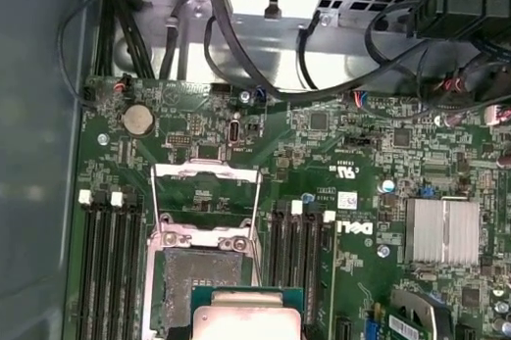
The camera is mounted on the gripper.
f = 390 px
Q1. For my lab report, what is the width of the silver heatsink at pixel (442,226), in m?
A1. 0.046 m

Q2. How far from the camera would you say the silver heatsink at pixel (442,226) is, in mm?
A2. 251 mm

